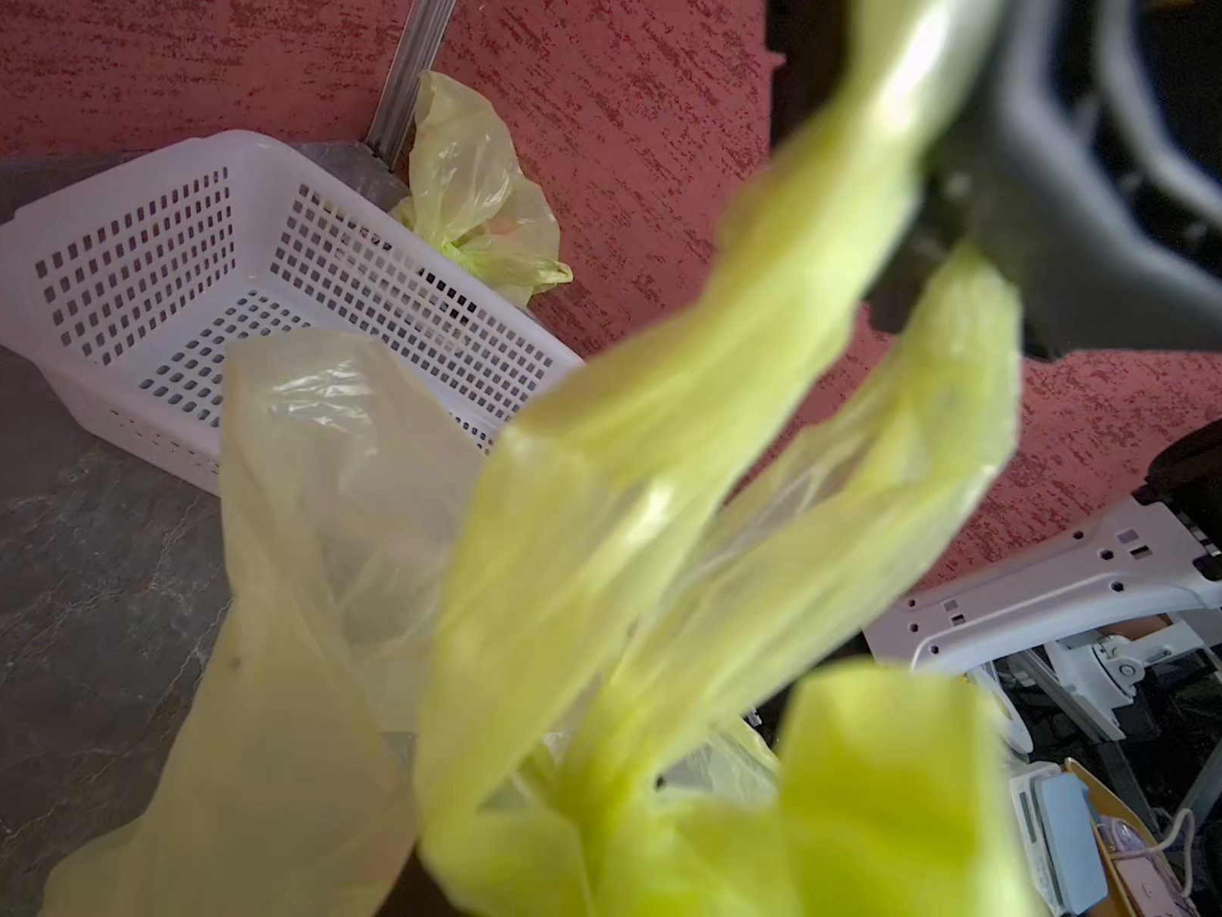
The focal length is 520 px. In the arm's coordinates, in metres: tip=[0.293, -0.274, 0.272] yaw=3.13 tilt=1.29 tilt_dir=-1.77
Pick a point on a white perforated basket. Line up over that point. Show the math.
White perforated basket: pixel (215, 243)
Going straight down, the gripper lands at: (268, 894)
Gap right in the picture: about -0.177 m
Gap up in the picture: about 0.350 m
Picture right, in the arm's axes = (cos(yaw), sin(yaw)) = (cos(3.13), sin(3.13)) = (-1.000, 0.012)
Picture up, in the arm's axes = (-sin(yaw), cos(yaw)) = (-0.012, -1.000)
Move = gap right * picture right + gap up * picture up = -0.177 * (-1.000, 0.012) + 0.350 * (-0.012, -1.000) = (0.173, -0.352) m
Target = tip + move = (0.293, -0.274) + (0.173, -0.352) = (0.466, -0.626) m
Distance to move = sqrt(0.173^2 + (-0.352)^2) = 0.392 m
Lined up before moving (within 0.02 m)? 0.392 >= 0.02, so no
